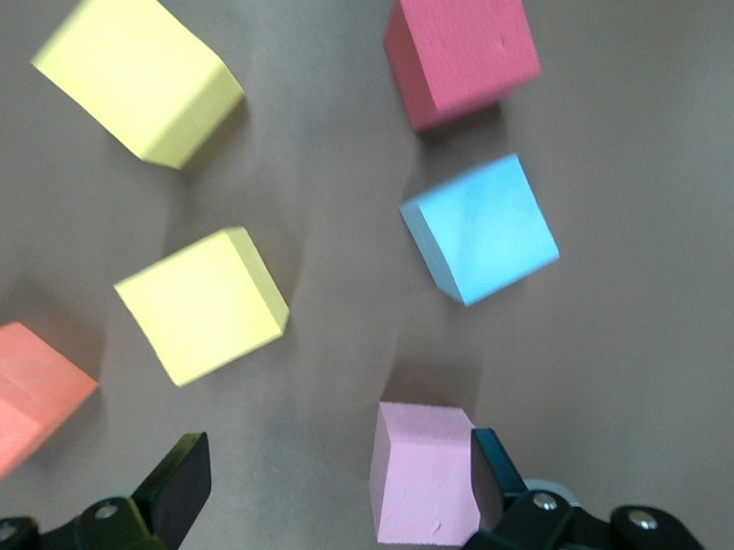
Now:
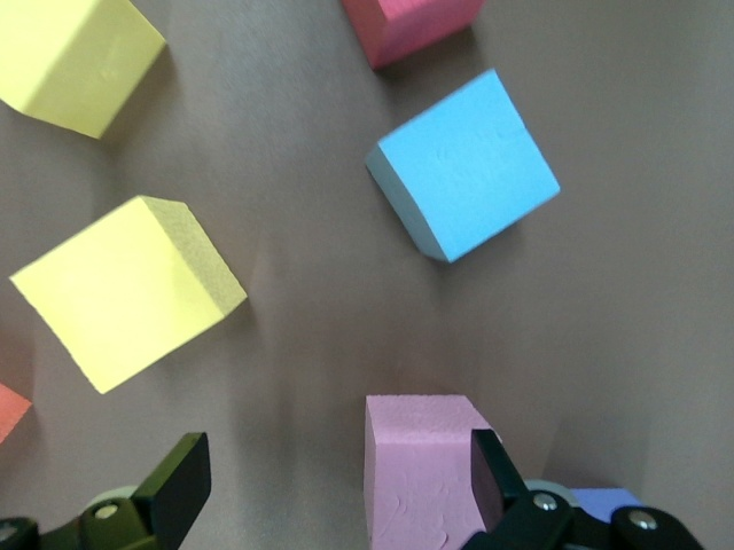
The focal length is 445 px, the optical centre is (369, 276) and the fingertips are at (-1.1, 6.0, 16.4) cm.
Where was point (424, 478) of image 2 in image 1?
[427, 474]
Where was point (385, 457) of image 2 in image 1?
[397, 455]
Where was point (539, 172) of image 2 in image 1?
[544, 240]
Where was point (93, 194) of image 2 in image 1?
[169, 214]
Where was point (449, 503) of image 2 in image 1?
[444, 496]
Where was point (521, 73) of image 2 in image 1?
[536, 145]
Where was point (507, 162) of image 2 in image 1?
[519, 229]
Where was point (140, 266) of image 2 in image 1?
[220, 287]
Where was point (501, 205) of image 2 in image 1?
[511, 263]
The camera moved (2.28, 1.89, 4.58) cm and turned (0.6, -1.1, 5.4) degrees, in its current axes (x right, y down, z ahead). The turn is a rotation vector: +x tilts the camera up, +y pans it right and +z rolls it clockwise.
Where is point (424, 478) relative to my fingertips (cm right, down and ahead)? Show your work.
In image 1: (427, 474)
Lens distortion: small
Without the rotation = (427, 474) rotated by (-0.6, 1.1, -5.4) degrees = (455, 473)
Disparity in x = 455 - 424 = 31 px
Pixels from centre = 455 - 369 = 86 px
Depth = (focal length * move right - pixels from centre * move ahead) / disparity = (445 * 2.28 - 86 * 4.58) / 31 = (1014.6 - 393.88) / 31 = 620.72 / 31 = 20.0 cm
Right of the camera = (x - centre x) * depth / focal length = (424 - 369) * 20.0 / 445 = 2.5 cm
Down from the camera = (y - centre y) * depth / focal length = (478 - 276) * 20.0 / 445 = 9.1 cm
Offset = (right, down, depth) - fingertips = (2.5, 9.1, 20.0) - (-1.1, 6.0, 16.4) = (3.6, 3.1, 3.6) cm
Between the fingers? no
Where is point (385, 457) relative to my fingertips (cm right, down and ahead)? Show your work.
In image 1: (397, 455)
Lens distortion: small
Without the rotation = (397, 455) rotated by (-0.6, 1.1, -5.4) degrees = (423, 457)
Disparity in x = 423 - 385 = 38 px
Pixels from centre = 423 - 369 = 54 px
Depth = (focal length * move right - pixels from centre * move ahead) / disparity = (445 * 2.28 - 54 * 4.58) / 38 = (1014.6 - 247.32) / 38 = 767.28 / 38 = 20.2 cm
Right of the camera = (x - centre x) * depth / focal length = (385 - 369) * 20.2 / 445 = 0.7 cm
Down from the camera = (y - centre y) * depth / focal length = (457 - 276) * 20.2 / 445 = 8.2 cm
Offset = (right, down, depth) - fingertips = (0.7, 8.2, 20.2) - (-1.1, 6.0, 16.4) = (1.8, 2.2, 3.8) cm
Between the fingers? no
